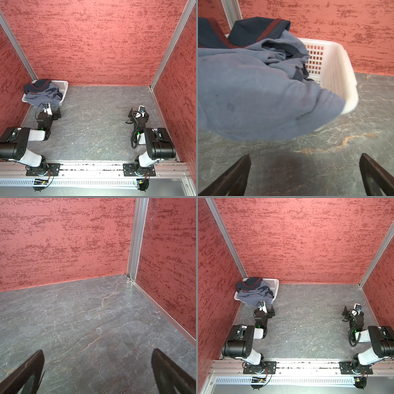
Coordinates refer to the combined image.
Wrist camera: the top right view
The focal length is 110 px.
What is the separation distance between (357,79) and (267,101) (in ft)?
1.163

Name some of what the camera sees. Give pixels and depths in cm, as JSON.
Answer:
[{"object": "white perforated basket", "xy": [339, 67], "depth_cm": 23.3}]

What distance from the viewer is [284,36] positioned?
25.6cm

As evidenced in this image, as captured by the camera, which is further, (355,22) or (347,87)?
(355,22)

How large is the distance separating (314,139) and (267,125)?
0.122 metres

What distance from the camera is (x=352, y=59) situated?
40.4 cm

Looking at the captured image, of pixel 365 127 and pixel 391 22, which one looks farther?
pixel 391 22

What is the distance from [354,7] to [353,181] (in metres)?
0.410

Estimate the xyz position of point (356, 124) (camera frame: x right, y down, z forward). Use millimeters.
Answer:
(137, 56, 239)

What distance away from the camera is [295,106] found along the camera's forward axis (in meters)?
0.123

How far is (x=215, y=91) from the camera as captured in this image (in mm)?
119

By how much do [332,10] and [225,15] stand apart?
0.331m

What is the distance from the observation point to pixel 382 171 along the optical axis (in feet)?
0.219

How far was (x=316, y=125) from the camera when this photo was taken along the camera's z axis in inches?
5.32

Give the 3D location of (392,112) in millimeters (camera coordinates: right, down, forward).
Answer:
(246, 34, 260)

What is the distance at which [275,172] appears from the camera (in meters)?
0.180

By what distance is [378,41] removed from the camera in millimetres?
349

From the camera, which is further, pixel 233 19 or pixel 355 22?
pixel 233 19
